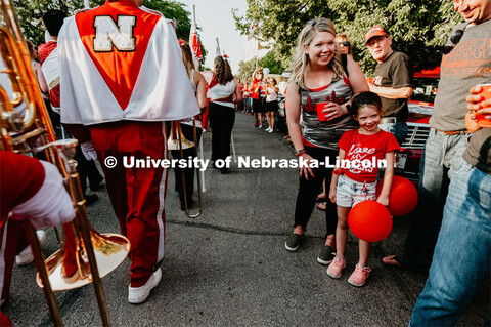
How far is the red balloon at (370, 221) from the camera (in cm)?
191.5
